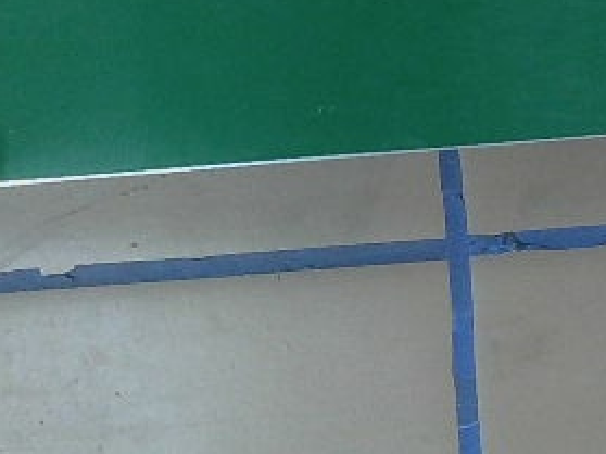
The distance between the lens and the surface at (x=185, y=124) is 40 cm.
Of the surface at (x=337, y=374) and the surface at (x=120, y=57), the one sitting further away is the surface at (x=337, y=374).
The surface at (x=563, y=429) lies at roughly 46 cm from the camera.
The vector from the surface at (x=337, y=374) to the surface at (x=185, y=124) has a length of 15 cm.
